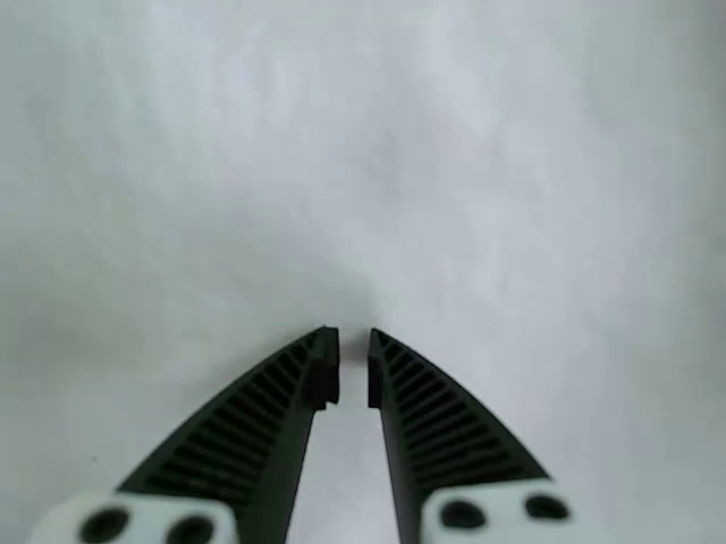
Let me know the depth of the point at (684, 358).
Approximately 12.4 cm
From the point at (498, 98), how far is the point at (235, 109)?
Approximately 5.8 cm
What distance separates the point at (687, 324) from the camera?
Approximately 12.2 cm
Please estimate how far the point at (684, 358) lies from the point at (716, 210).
Approximately 3.6 cm
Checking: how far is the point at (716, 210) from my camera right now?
Approximately 11.5 cm
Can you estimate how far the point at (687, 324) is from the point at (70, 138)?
Approximately 14.9 cm
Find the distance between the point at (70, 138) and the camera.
Approximately 11.6 cm
